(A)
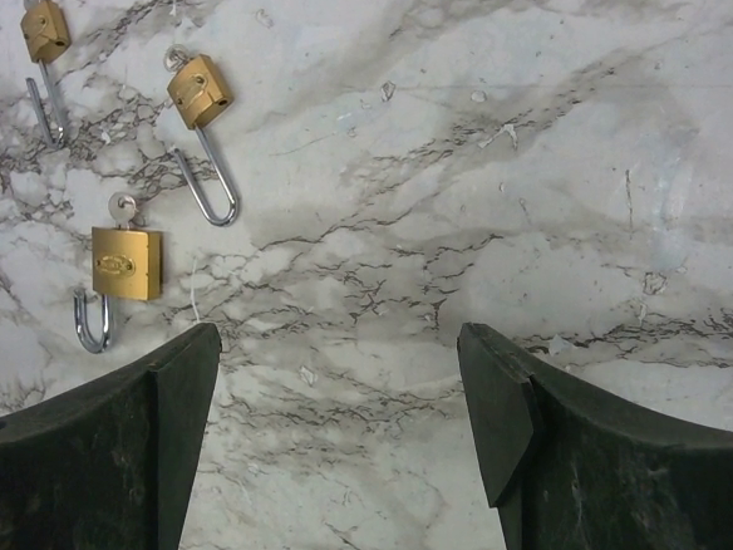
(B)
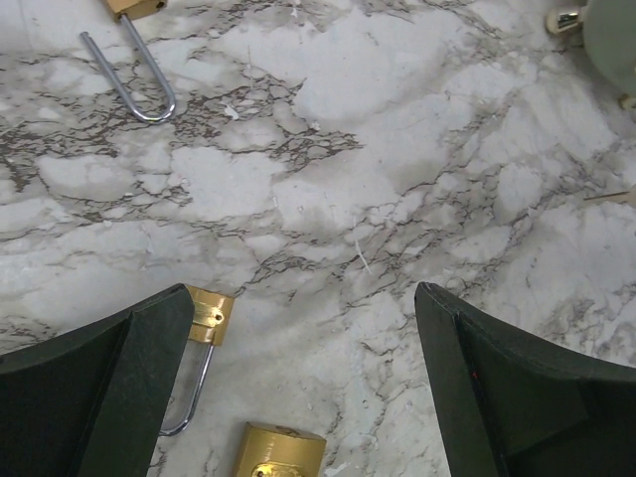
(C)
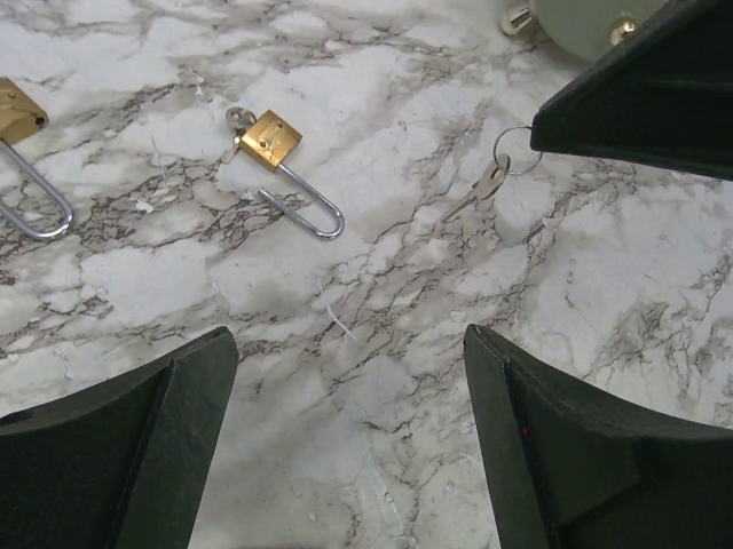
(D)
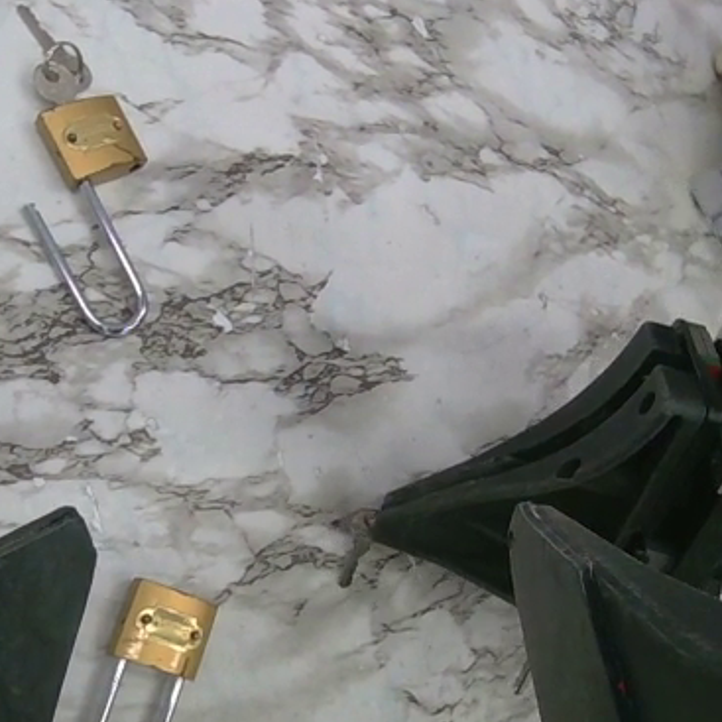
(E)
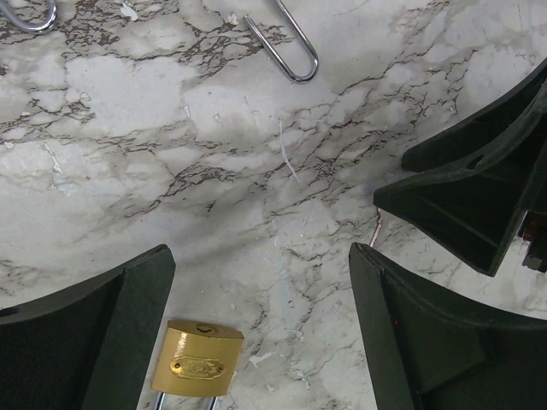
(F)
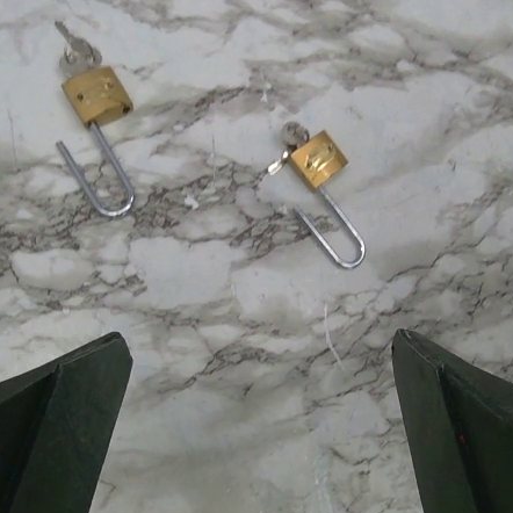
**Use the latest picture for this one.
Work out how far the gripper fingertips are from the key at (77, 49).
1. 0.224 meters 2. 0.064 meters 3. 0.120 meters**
1

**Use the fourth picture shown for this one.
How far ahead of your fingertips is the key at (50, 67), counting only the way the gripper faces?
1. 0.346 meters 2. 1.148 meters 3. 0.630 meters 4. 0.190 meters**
4

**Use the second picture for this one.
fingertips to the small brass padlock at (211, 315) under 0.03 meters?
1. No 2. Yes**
1

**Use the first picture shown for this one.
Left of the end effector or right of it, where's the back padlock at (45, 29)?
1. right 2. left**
2

